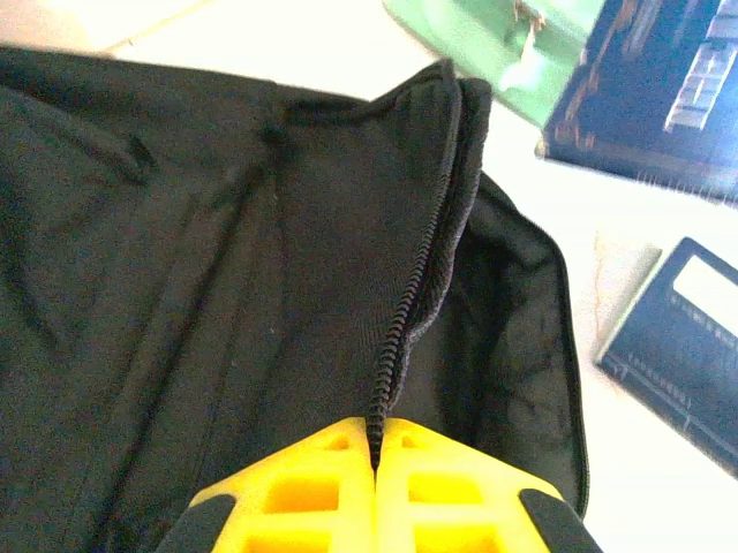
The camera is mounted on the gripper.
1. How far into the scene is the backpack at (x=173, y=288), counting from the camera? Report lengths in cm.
23.6 cm.
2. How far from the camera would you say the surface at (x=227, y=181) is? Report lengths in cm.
26.4 cm.
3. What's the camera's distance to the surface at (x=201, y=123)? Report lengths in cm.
26.8 cm.
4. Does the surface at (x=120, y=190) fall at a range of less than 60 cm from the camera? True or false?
True.
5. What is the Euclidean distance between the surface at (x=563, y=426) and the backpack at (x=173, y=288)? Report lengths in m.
0.206 m.
